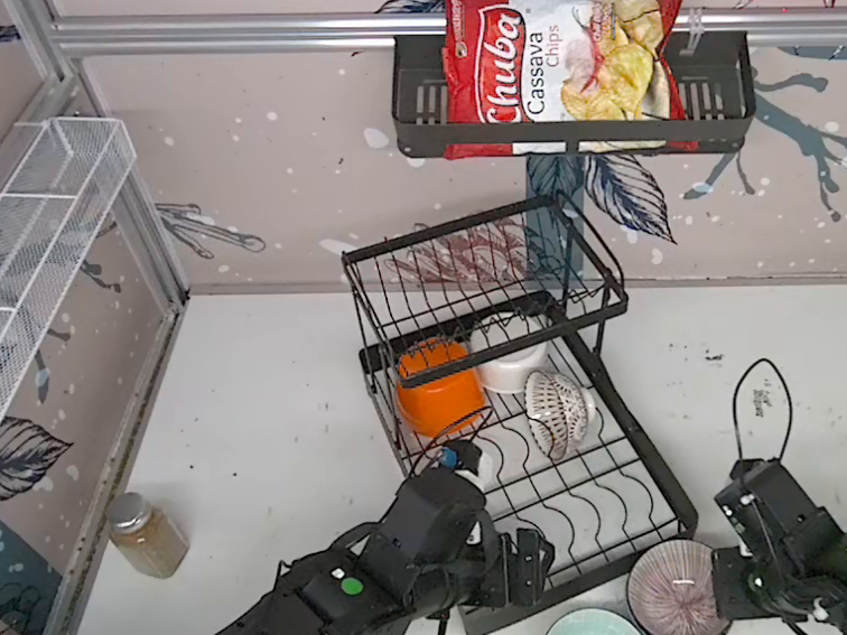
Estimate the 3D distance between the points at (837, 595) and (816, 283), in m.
0.760
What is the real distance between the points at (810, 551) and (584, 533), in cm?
35.3
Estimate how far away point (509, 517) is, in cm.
96.1
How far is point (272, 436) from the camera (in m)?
1.066
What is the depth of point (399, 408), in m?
1.040
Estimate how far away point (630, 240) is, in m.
1.229
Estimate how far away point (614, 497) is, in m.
0.980
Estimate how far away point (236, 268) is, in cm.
124.4
